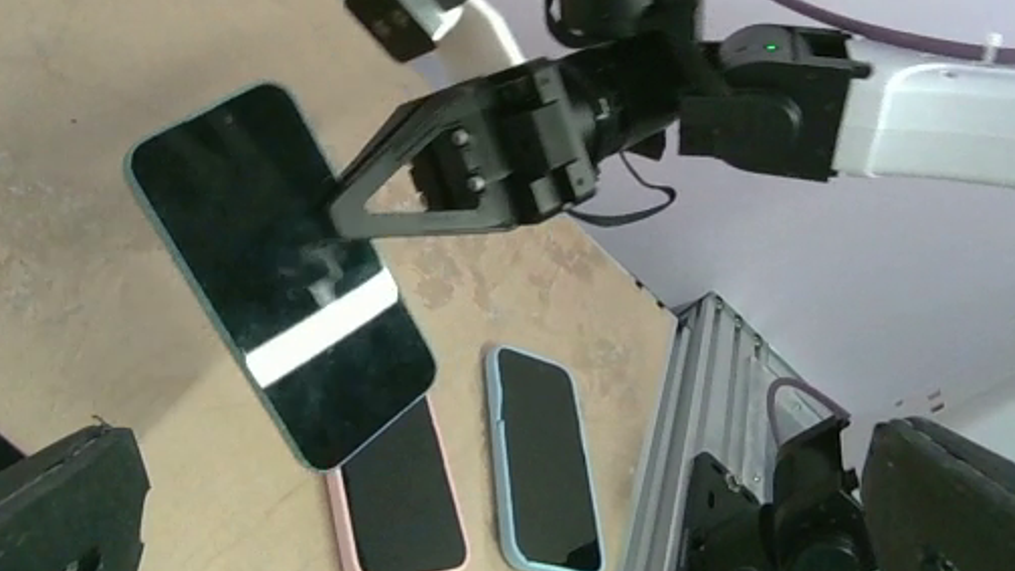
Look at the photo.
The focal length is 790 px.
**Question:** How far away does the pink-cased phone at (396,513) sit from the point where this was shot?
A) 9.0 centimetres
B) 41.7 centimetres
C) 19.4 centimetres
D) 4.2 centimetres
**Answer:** B

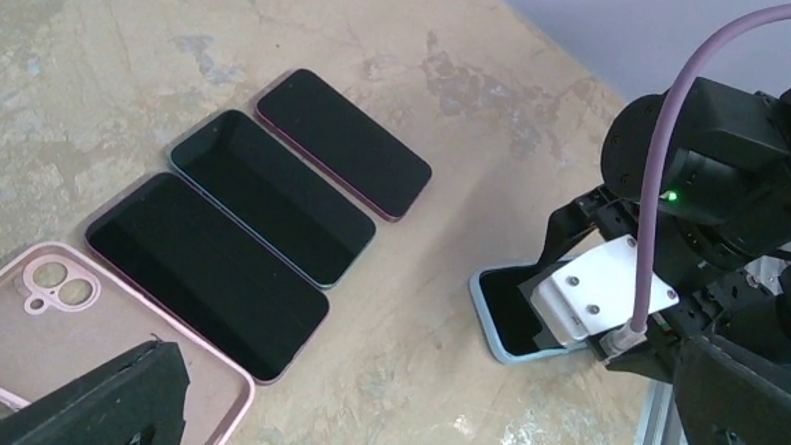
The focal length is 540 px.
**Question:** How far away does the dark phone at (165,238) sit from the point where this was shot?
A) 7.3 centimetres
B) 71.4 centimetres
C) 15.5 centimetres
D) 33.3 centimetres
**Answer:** D

